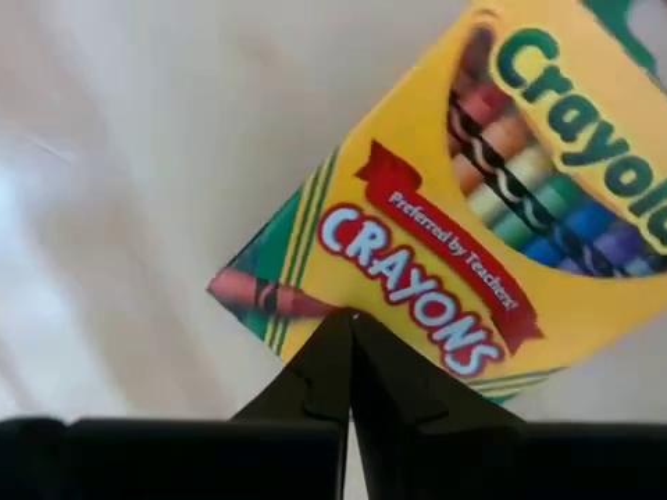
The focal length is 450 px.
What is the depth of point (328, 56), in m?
0.090
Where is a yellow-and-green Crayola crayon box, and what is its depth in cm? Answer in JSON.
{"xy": [519, 210], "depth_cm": 8.7}
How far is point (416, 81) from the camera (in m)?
0.084
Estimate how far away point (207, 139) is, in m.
0.102
